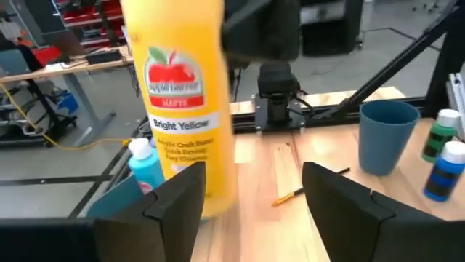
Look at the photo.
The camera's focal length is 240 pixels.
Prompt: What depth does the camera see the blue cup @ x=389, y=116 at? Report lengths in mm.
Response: About 418 mm.

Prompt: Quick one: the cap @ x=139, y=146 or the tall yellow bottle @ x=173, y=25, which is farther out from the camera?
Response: The cap.

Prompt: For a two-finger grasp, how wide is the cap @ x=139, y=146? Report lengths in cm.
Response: About 3 cm.

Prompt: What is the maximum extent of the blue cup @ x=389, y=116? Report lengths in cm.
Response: About 13 cm.

